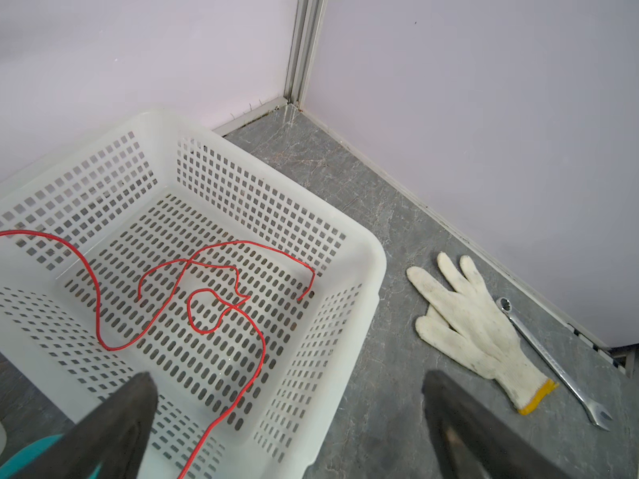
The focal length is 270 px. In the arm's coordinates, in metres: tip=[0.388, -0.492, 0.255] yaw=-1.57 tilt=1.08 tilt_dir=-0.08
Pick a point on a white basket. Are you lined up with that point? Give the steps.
White basket: pixel (154, 190)
Spot straight below the gripper: (248, 420)
Error right in the image ≈ -0.154 m
Error up in the image ≈ 0.260 m
Image right, in the arm's axes = (cos(yaw), sin(yaw)) = (cos(-1.57), sin(-1.57)) = (0.001, -1.000)
Image up, in the arm's axes = (-sin(yaw), cos(yaw)) = (1.000, 0.001)
Move = error right · image right + error up · image up = -0.154 · (0.001, -1.000) + 0.260 · (1.000, 0.001) = (0.260, 0.154) m
Target = tip + move = (0.388, -0.492) + (0.260, 0.154) = (0.648, -0.338) m
Length of the move = √(0.260² + 0.154²) = 0.302 m
Lined up (within 0.02 m)? 0.302 ≥ 0.02, so no
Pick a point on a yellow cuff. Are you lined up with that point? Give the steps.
Yellow cuff: pixel (551, 384)
Spot straight below the gripper: (248, 420)
Error right in the image ≈ 0.378 m
Error up in the image ≈ 0.036 m
Image right, in the arm's axes = (cos(yaw), sin(yaw)) = (cos(-1.57), sin(-1.57)) = (0.001, -1.000)
Image up, in the arm's axes = (-sin(yaw), cos(yaw)) = (1.000, 0.001)
Move = error right · image right + error up · image up = 0.378 · (0.001, -1.000) + 0.036 · (1.000, 0.001) = (0.036, -0.378) m
Target = tip + move = (0.388, -0.492) + (0.036, -0.378) = (0.424, -0.870) m
Length of the move = √(0.036² + (-0.378)²) = 0.380 m
Lined up (within 0.02 m)? 0.380 ≥ 0.02, so no
